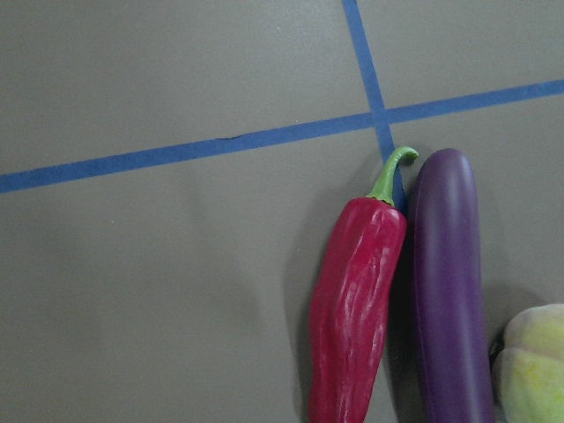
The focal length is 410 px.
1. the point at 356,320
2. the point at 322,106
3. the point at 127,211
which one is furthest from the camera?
the point at 322,106

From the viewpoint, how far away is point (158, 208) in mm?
235

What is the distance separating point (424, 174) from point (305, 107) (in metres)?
0.08

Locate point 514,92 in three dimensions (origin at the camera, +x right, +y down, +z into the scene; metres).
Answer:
(0.159, -0.082, 0.280)

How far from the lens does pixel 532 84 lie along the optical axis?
283 millimetres

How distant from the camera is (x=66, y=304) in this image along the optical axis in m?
0.22

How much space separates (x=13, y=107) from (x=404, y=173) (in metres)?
0.23

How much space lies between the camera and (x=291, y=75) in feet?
0.84

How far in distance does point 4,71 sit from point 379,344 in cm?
25.5

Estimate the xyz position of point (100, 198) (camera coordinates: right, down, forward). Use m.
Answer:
(-0.102, -0.008, 0.230)

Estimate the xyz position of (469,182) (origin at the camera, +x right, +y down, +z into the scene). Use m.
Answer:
(0.108, -0.018, 0.236)

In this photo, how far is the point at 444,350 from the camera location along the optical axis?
0.22m

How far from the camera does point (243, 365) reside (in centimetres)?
23.4

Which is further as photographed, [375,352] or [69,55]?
[69,55]

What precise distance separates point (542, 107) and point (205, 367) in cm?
28.0

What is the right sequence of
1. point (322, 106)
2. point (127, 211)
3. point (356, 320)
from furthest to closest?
point (322, 106) → point (127, 211) → point (356, 320)

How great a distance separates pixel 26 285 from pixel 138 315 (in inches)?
2.40

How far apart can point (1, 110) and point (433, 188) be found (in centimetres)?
24.5

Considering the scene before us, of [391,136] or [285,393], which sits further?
[391,136]

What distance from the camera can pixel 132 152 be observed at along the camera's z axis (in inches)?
9.24

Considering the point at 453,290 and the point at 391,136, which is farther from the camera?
the point at 391,136

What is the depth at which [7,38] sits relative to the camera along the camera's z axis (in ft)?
0.76

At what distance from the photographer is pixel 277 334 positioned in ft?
0.78
